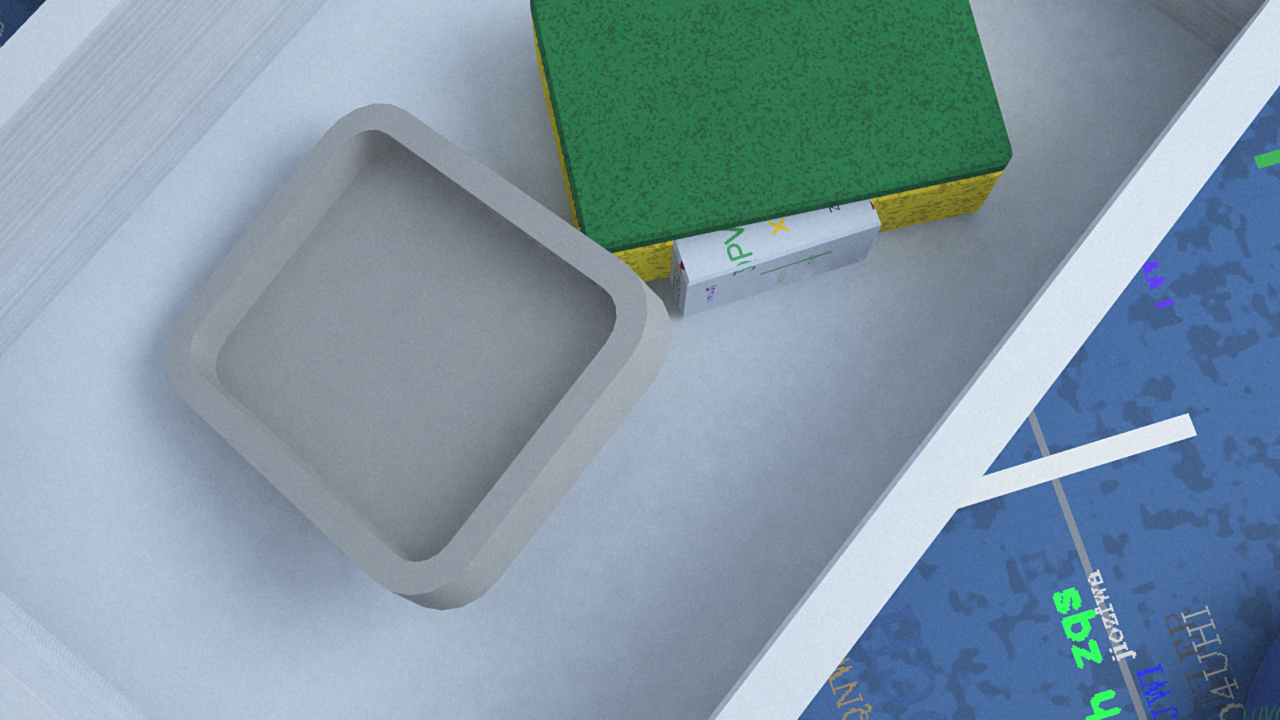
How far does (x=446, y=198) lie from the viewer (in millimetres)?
383

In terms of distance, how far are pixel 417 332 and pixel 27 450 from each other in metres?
0.097

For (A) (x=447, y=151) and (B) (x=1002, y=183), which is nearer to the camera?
(A) (x=447, y=151)

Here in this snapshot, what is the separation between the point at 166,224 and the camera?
407 mm

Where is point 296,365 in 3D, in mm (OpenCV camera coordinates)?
(-76, 1, 383)

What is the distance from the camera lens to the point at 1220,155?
1.103ft

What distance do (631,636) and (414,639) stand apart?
0.158ft

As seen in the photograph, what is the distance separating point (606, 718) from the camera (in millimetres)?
381

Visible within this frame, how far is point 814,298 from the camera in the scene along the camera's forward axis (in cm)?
40.4

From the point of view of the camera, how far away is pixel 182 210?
407mm

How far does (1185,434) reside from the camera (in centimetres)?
40.0

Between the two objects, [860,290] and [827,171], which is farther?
[860,290]

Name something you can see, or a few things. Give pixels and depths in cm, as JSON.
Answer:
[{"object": "tray", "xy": [417, 354], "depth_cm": 37.1}]

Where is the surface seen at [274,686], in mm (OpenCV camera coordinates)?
(-80, 72, 382)

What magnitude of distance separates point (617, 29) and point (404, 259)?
69mm

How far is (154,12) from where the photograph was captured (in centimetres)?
35.6

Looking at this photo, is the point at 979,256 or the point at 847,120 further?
the point at 979,256

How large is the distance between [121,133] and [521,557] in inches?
5.03
